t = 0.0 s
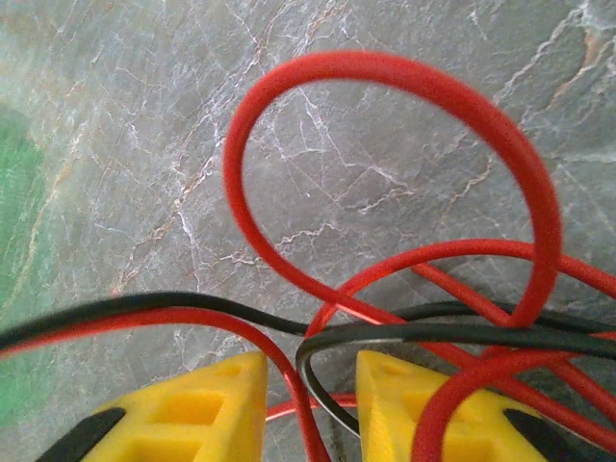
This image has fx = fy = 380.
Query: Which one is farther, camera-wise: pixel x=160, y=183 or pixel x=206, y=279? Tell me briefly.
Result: It would be pixel x=160, y=183.
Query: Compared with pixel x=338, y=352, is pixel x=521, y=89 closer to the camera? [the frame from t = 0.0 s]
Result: Yep.
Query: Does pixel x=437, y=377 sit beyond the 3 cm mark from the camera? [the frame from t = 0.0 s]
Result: Yep.
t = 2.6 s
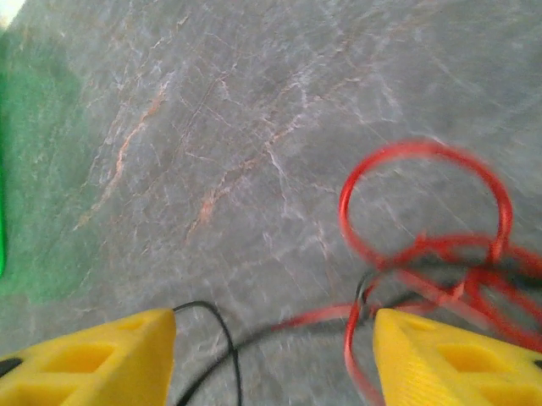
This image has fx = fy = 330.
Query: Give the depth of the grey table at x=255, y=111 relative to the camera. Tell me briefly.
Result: Maybe 19.9 cm.
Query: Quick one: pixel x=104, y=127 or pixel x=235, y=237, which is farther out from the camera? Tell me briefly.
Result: Pixel x=104, y=127 lies farther out.
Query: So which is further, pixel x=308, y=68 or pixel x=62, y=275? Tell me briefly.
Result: Probably pixel x=62, y=275.
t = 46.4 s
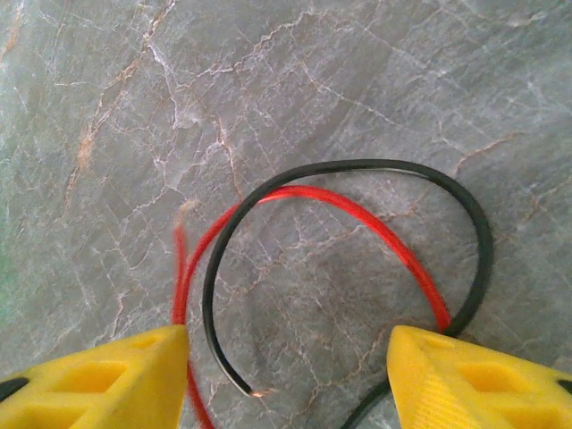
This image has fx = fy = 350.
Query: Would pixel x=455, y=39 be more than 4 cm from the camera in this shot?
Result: Yep.
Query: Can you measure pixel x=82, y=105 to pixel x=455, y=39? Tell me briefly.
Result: Straight line: 16.3 cm.
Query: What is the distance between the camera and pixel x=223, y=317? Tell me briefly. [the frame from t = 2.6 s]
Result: 20.8 cm or so.
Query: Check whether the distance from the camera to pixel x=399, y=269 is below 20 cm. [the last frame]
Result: Yep.
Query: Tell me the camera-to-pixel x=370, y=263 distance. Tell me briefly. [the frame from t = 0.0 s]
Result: Roughly 10.2 cm.
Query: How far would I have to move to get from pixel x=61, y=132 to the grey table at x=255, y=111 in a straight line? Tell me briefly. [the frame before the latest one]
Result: Looks like 26.0 cm.
